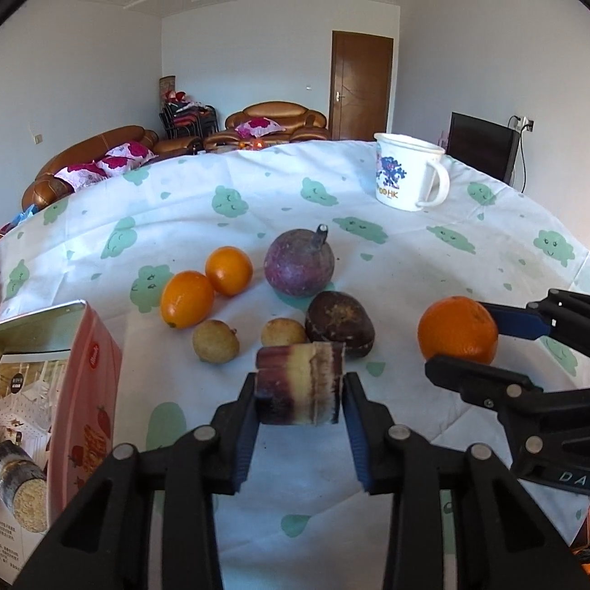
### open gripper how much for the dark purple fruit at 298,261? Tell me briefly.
The dark purple fruit at 298,261 is approximately 5.0 centimeters in width.

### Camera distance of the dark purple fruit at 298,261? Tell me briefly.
The dark purple fruit at 298,261 sits 18.0 centimeters from the camera.

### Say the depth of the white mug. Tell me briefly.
The white mug sits 29.6 centimeters from the camera.

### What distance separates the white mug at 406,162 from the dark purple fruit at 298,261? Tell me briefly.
From the white mug at 406,162 to the dark purple fruit at 298,261 it is 23.5 centimeters.

